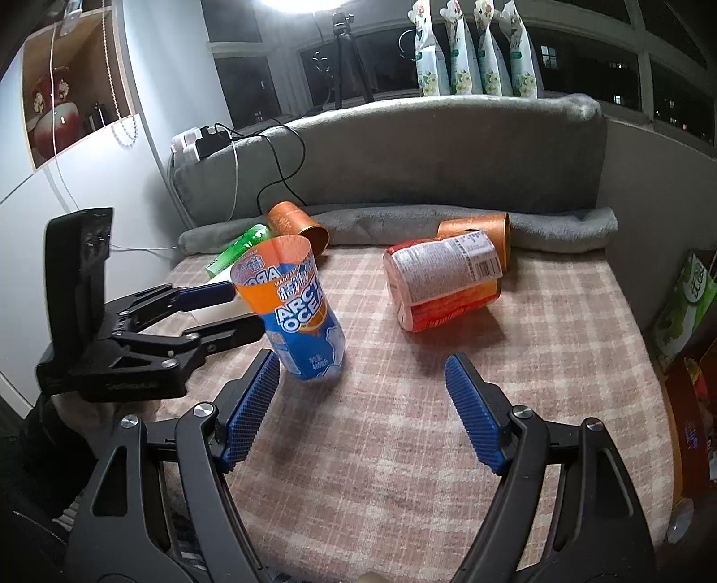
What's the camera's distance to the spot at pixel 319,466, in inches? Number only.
7.2
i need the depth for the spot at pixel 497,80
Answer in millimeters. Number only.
359
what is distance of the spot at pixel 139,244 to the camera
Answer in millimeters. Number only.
492
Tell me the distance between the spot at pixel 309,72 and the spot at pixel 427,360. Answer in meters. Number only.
1.260
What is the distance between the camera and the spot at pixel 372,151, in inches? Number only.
14.7
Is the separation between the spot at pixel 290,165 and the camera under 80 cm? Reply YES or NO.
YES
